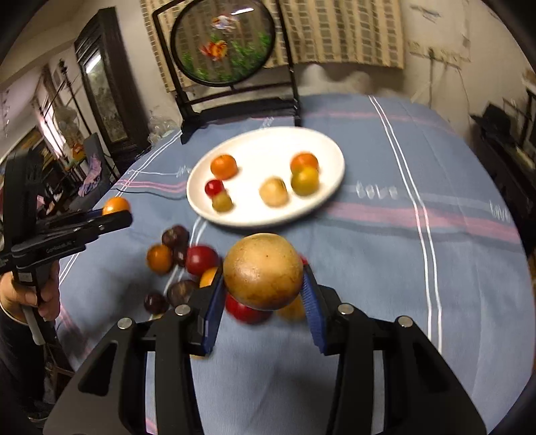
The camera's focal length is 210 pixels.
A robot ignoring depth compares the image sizes of the glossy red fruit at x=201, y=257 and the orange round fruit at x=224, y=168. Would it underestimate or overestimate the true size of the orange round fruit at x=224, y=168 relative to the glossy red fruit at x=201, y=257? underestimate
Should someone behind the camera, looking the same way, grab the dark purple fruit at x=155, y=302 with their left or right hand to avoid reaching across their body? left
Which of the glossy red fruit at x=201, y=257 or the orange round fruit at x=224, y=168 could the wrist camera touch with a shorter straight move? the glossy red fruit
